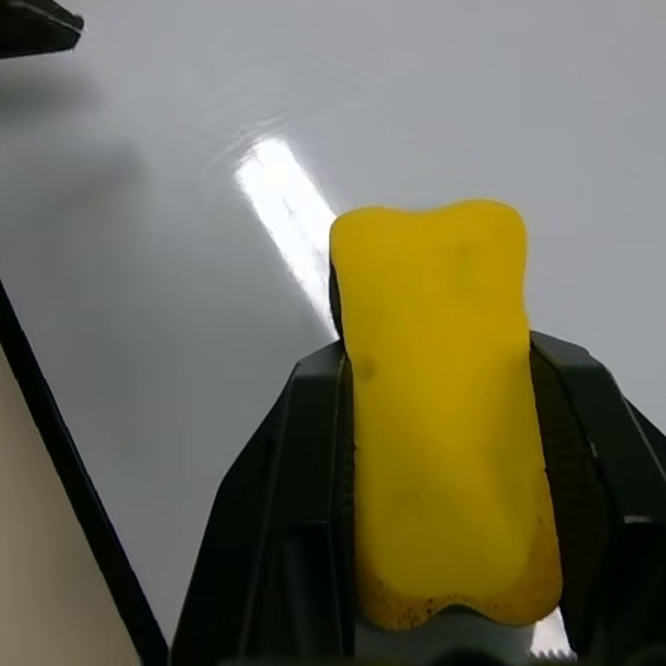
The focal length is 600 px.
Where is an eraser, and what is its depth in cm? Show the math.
Position in the image: (436, 367)
Edge pixels: (430, 209), (461, 606)
Span in pixels = √((461 − 430)² + (606 − 209)²) = 398 px
Real span ≈ 6.1 cm
Distance from the camera = focal length × real span ÷ span in pixels = 600 × 6.1 ÷ 398 = 9.2 cm
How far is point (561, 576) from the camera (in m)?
0.075
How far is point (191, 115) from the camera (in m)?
0.150
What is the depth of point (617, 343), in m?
0.131
